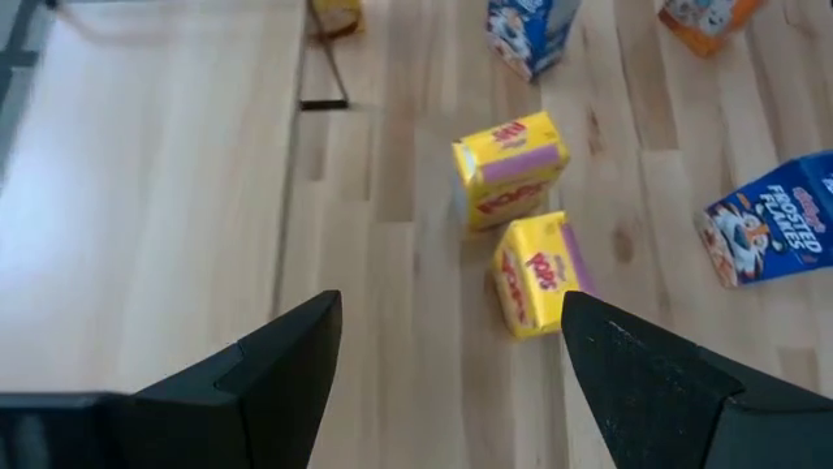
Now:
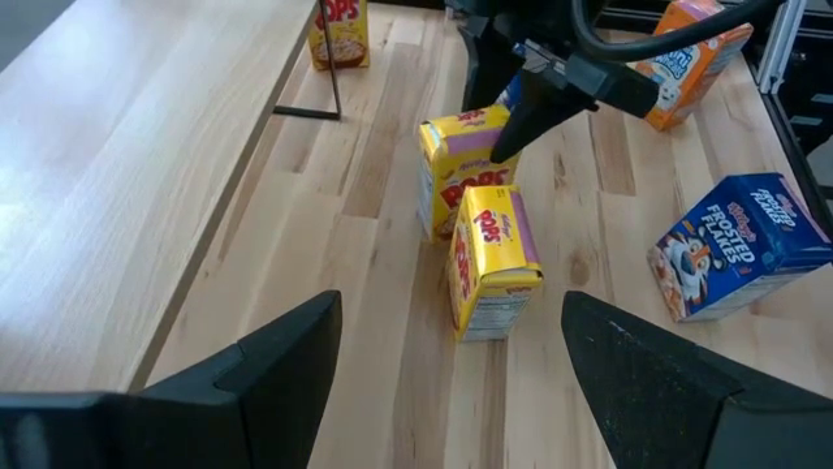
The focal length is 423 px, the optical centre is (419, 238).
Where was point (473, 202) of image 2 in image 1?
[521, 242]
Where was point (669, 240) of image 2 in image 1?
[720, 209]
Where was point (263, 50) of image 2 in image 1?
[264, 92]
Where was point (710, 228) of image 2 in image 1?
[769, 208]
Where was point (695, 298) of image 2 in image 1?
[749, 272]
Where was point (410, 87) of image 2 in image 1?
[417, 50]
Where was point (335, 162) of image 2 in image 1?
[354, 160]
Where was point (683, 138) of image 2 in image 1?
[732, 67]
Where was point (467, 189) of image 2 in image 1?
[512, 224]
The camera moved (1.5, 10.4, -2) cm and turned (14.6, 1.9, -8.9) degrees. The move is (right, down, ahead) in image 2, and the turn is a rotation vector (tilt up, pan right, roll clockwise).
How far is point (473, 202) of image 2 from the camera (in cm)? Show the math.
Same point in image 1: (521, 242)
Lens distortion: small
Without the rotation = (521, 242) rotated by (-14.6, -1.9, 8.9) degrees = (500, 367)
Disparity in y = 367 − 202 = 165 px
Pixels from centre = 367 − 238 = 129 px
Depth = (focal length × move down − pixels from centre × move ahead) ÷ disparity = (423 × 10.4 − 129 × (-2)) ÷ 165 = (4399.2 − (-258)) ÷ 165 = 4657.2 ÷ 165 = 28.2 cm
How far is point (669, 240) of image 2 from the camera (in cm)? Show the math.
Same point in image 1: (720, 209)
Lens distortion: small
Without the rotation = (720, 209) rotated by (-14.6, -1.9, 8.9) degrees = (700, 363)
Disparity in y = 363 − 240 = 123 px
Pixels from centre = 363 − 238 = 125 px
Depth = (focal length × move down − pixels from centre × move ahead) ÷ disparity = (423 × 10.4 − 125 × (-2)) ÷ 123 = (4399.2 − (-250)) ÷ 123 = 4649.2 ÷ 123 = 37.8 cm
